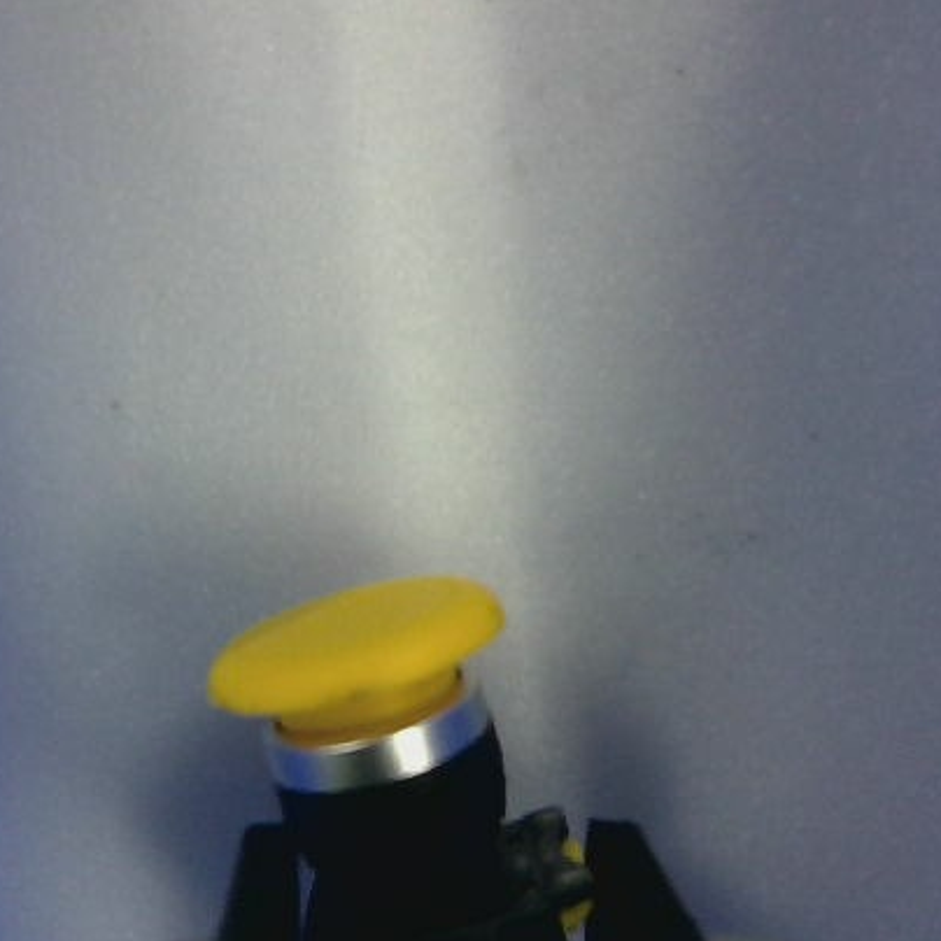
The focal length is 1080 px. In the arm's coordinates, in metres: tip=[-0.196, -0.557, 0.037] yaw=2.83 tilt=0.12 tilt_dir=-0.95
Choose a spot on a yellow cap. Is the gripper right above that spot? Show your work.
Yellow cap: at (359, 662)
Spot straight below the gripper: (440, 888)
Error right in the picture ≈ -0.008 m
Error up in the picture ≈ 0.039 m
Picture right, in the arm's axes = (cos(yaw), sin(yaw)) = (cos(2.83), sin(2.83)) = (-0.952, 0.307)
Picture up, in the arm's axes = (-sin(yaw), cos(yaw)) = (-0.307, -0.952)
Move = error right * picture right + error up * picture up = -0.008 * (-0.952, 0.307) + 0.039 * (-0.307, -0.952) = (-0.004, -0.040) m
Target = tip + move = (-0.196, -0.557) + (-0.004, -0.040) = (-0.200, -0.597) m
Distance to move = sqrt((-0.004)^2 + (-0.040)^2) = 0.040 m
Lined up (within 0.02 m)? 0.040 >= 0.02, so no
